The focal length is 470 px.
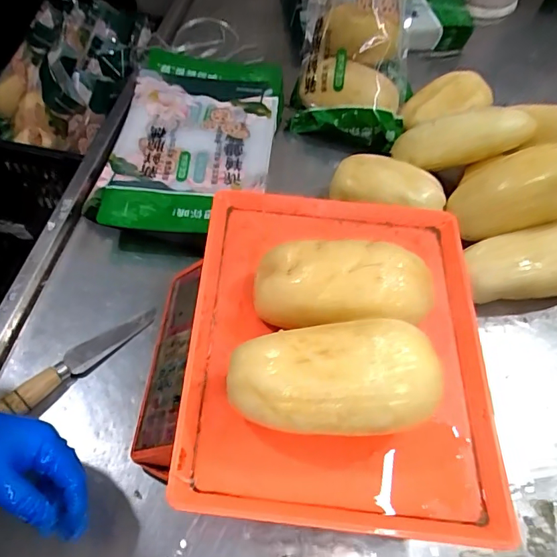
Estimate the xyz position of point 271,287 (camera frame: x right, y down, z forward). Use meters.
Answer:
(-0.008, 0.008, 0.372)

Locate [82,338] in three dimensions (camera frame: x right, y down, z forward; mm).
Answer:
(-217, 67, 494)

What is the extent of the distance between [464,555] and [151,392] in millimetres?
318

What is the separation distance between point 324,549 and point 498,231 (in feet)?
1.346

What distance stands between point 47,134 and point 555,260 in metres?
0.778

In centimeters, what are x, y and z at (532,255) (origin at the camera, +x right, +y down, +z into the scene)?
(28.0, -2.4, 57.1)

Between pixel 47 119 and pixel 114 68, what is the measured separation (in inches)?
5.65

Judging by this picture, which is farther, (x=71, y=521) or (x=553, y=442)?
(x=553, y=442)

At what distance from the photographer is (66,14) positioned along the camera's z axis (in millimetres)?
835

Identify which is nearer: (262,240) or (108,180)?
(262,240)

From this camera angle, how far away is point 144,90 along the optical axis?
0.696m

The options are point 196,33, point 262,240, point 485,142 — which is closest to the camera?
point 262,240

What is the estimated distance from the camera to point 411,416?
0.312 metres

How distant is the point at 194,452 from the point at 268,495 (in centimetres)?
6.0

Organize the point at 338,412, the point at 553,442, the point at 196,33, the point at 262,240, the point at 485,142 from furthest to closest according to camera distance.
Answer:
the point at 196,33 > the point at 485,142 > the point at 553,442 > the point at 262,240 > the point at 338,412

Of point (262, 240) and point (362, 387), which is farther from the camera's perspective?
point (262, 240)

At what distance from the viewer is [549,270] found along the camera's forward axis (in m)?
0.563

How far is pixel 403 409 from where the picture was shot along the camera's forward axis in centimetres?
30.9

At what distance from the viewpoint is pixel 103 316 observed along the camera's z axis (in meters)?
0.516

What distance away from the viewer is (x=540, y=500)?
18.50 inches

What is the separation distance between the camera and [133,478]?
42.3cm

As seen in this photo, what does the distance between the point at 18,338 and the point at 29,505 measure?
22.2cm

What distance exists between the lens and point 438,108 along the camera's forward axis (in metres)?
0.731
